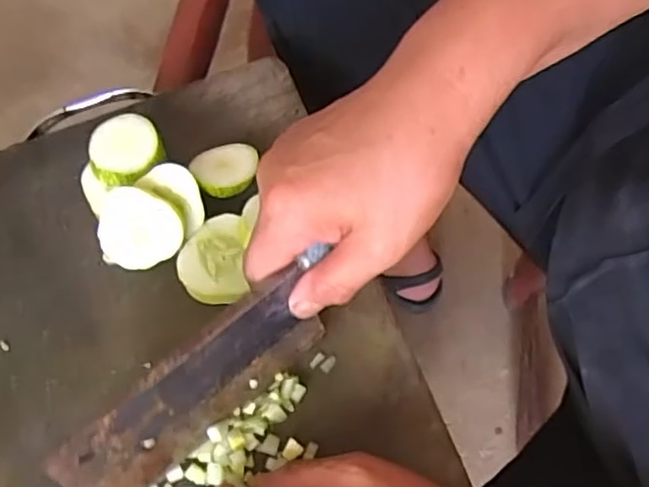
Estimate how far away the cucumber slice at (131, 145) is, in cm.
40.1
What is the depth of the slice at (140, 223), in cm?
39.0
